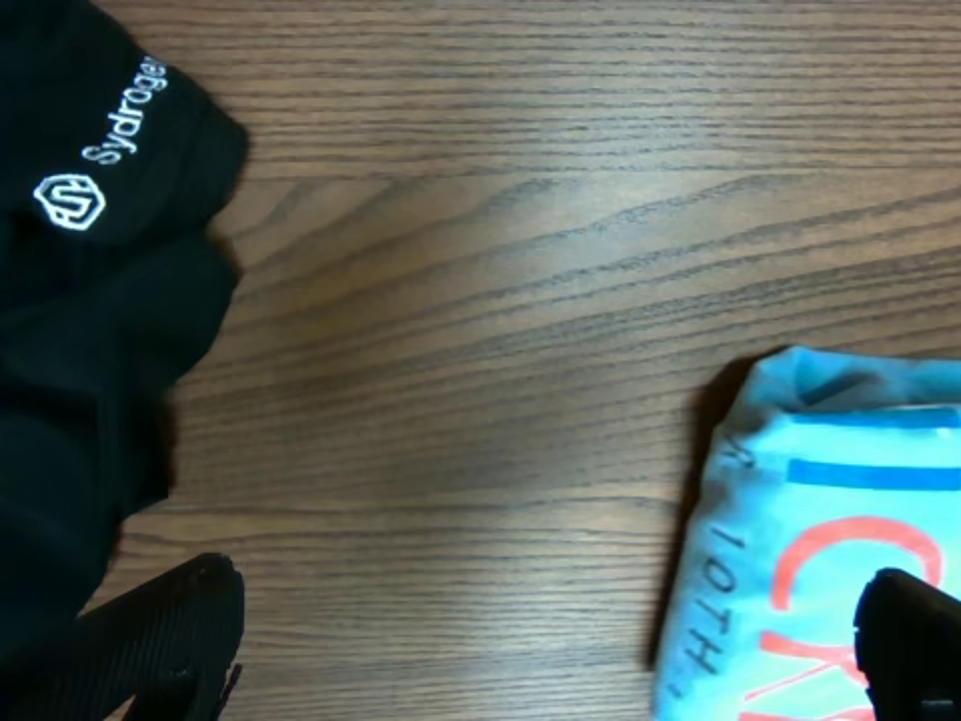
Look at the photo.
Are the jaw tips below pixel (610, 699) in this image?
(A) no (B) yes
A
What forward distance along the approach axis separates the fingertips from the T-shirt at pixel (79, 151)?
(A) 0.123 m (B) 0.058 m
A
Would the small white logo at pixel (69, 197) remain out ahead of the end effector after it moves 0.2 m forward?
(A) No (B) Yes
A
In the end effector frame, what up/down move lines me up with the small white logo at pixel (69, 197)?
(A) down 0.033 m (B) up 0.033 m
B
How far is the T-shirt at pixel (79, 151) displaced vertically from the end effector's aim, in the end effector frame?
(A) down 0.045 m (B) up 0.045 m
B
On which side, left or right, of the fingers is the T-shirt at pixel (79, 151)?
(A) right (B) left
B
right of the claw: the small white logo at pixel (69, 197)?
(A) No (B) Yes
A
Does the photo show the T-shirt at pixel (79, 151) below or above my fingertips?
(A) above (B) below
A
